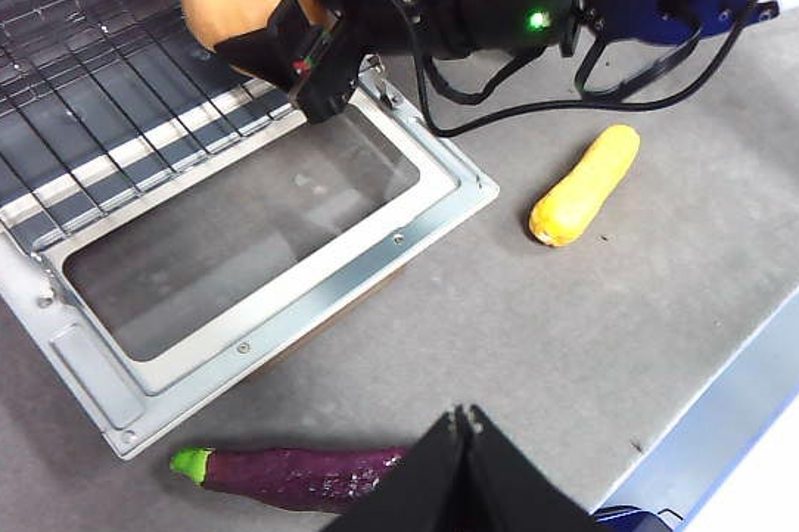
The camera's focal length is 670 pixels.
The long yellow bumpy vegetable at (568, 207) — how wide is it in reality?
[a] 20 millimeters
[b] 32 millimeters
[b]

